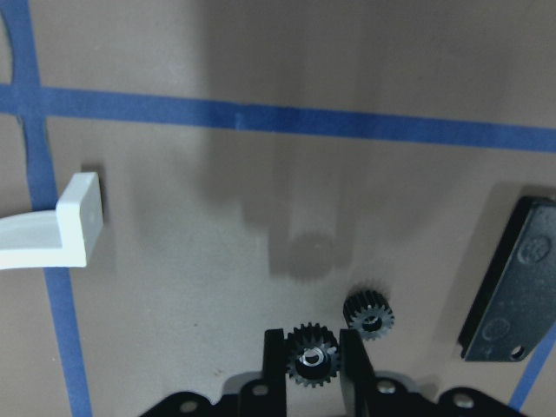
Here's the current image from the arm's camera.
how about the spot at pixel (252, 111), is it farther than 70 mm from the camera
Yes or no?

yes

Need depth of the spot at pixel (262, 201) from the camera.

approximately 162 mm

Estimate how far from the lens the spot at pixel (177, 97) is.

approximately 141 mm

